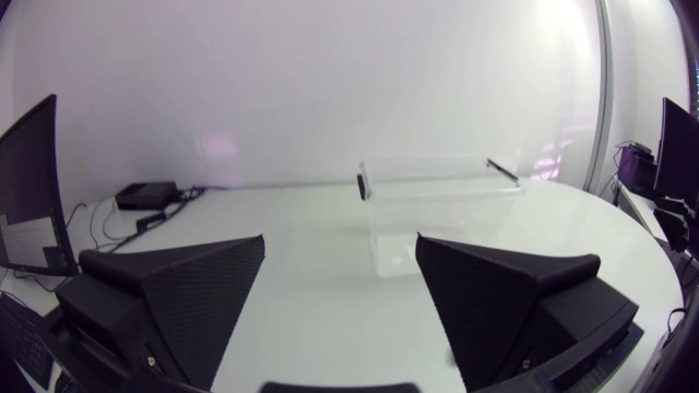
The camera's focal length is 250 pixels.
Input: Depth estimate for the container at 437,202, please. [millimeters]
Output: 335 mm.
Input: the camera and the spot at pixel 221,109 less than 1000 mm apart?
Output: yes
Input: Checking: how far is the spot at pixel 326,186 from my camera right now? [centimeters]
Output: The depth is 80.5 cm.
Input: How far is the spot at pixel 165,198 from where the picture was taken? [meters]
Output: About 0.660 m from the camera.
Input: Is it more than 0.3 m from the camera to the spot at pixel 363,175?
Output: yes
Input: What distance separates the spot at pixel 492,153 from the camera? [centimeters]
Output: It's roughly 81.1 cm from the lens.
